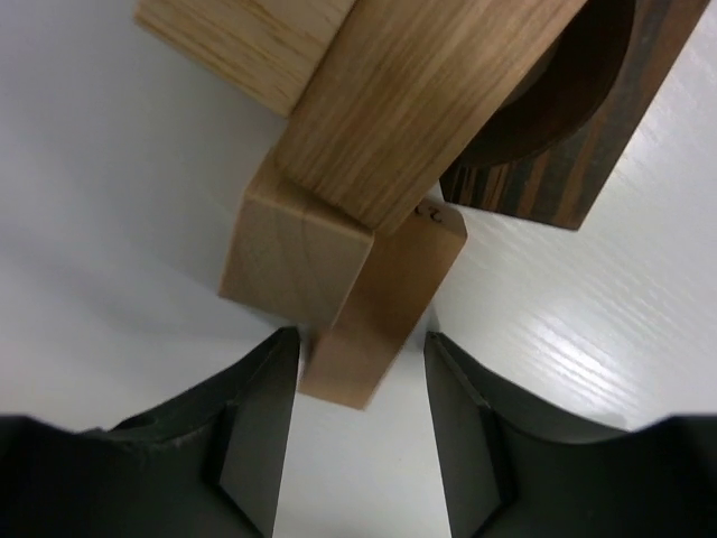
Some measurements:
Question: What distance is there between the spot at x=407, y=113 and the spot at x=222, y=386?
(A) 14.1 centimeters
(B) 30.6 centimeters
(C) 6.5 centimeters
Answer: (C)

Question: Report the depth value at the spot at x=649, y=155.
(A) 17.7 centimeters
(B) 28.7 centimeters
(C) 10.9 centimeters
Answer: (C)

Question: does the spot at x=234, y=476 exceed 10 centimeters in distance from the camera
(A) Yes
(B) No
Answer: (B)

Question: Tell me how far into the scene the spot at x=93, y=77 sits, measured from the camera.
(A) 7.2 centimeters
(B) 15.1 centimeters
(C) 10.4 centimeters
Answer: (C)

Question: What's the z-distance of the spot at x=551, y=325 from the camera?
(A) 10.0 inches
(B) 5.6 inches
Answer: (B)

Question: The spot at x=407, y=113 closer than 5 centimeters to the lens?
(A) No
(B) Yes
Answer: (A)

